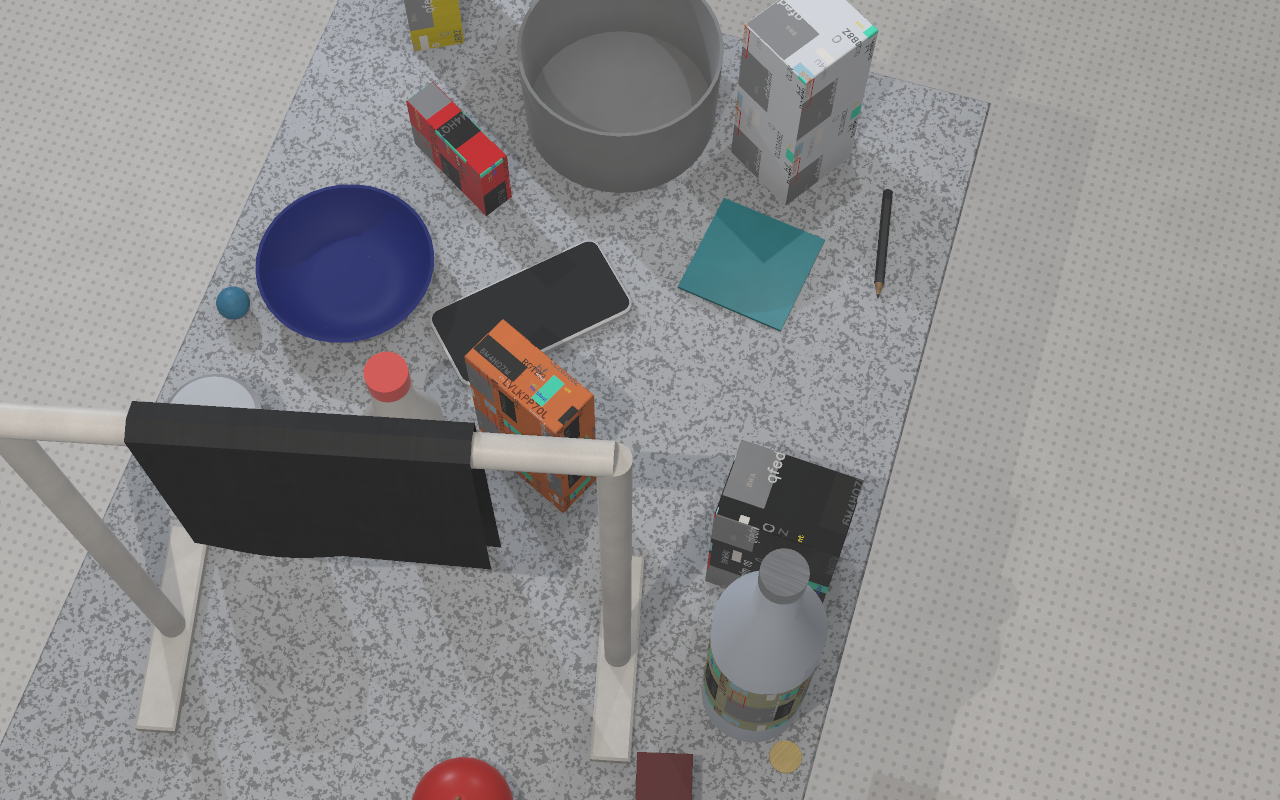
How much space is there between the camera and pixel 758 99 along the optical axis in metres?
1.401

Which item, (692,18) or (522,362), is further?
(692,18)

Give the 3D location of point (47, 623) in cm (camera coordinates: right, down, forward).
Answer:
(-77.5, 29.2, 229.3)

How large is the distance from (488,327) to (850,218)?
321mm

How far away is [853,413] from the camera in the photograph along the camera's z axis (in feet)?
4.644

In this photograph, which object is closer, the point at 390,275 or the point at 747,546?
the point at 747,546

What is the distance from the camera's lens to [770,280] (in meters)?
1.459

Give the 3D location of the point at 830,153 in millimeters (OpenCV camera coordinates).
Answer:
(160, -207, 1468)

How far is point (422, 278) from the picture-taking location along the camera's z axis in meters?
1.437

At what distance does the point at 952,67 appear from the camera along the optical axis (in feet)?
8.664

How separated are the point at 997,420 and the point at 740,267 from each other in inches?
41.15

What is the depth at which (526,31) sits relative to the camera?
4.780ft

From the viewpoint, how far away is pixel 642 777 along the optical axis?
49.57 inches

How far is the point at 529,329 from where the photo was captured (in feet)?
4.704

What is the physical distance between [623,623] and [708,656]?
0.207ft

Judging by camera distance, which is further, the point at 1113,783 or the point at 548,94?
the point at 1113,783

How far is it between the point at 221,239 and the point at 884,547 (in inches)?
40.82

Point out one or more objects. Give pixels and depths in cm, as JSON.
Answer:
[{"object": "ball", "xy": [233, 303], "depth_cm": 142.2}, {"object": "coin", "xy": [785, 756], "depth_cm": 130.4}]
